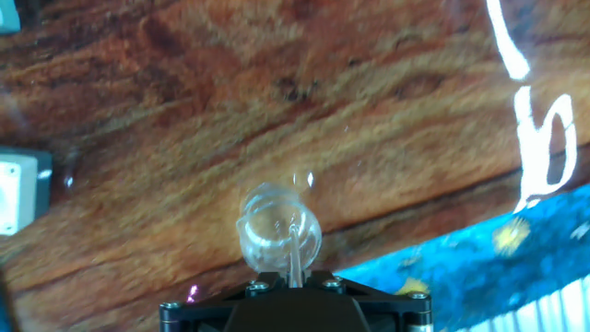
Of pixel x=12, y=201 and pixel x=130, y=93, pixel x=130, y=93 is lower.
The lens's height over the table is 526 mm.
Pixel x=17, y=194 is 85 mm above the table.
